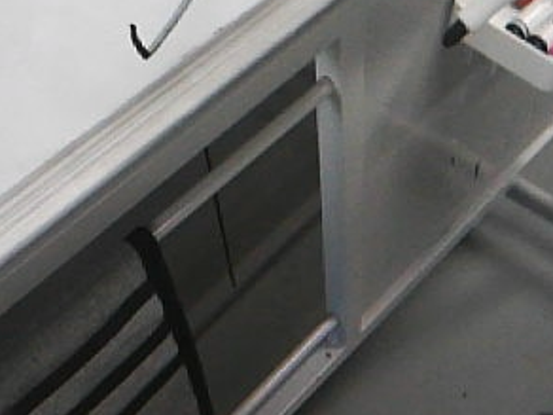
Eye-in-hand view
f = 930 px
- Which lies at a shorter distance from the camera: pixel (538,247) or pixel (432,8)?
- pixel (432,8)
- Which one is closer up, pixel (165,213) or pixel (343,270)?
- pixel (165,213)
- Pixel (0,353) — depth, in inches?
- 15.9 inches
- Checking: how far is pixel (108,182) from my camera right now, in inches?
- 13.4 inches
